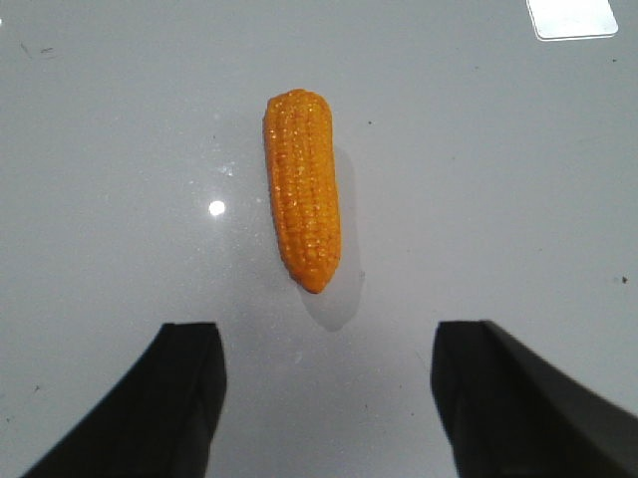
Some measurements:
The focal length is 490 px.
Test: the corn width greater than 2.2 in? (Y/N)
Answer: N
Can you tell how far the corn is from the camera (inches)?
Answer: 11.9 in
